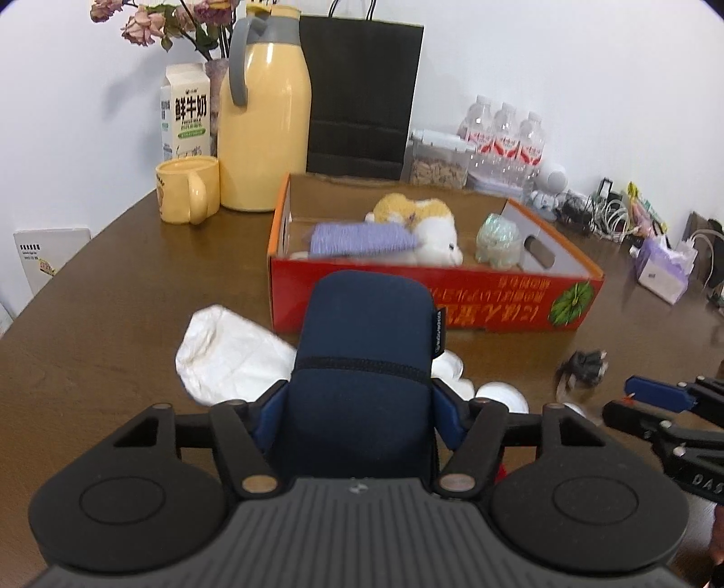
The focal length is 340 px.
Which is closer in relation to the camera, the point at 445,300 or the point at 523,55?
the point at 445,300

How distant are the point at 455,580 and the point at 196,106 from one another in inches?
24.16

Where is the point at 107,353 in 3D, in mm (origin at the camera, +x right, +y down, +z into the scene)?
(-206, 42, 218)

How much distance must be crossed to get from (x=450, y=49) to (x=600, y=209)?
0.52 meters

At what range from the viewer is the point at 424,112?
611 mm

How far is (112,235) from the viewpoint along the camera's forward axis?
1.231 feet

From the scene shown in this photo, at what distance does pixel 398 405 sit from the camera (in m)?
0.13

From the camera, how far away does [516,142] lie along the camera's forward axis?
60.2 cm

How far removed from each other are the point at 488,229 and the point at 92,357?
44.3 centimetres

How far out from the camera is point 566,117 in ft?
1.94

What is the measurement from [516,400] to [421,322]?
11.9 cm

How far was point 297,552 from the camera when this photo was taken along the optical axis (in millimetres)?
41

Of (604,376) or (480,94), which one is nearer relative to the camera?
(604,376)

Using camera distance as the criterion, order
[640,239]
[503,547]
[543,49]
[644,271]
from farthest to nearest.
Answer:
[640,239] → [543,49] → [644,271] → [503,547]

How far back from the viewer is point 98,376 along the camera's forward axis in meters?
0.20

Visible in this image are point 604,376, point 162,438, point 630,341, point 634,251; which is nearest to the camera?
point 162,438

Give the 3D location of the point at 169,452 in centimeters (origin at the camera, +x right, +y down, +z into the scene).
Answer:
(-4.7, 3.7, 6.8)

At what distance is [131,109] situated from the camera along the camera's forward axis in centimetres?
54.7

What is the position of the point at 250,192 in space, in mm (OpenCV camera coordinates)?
(-155, -157, 445)

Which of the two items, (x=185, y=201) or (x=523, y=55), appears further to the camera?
(x=523, y=55)

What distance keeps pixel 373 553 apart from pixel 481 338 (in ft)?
0.90

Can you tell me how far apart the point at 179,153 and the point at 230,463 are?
562mm

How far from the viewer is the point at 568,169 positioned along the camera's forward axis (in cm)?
67.0
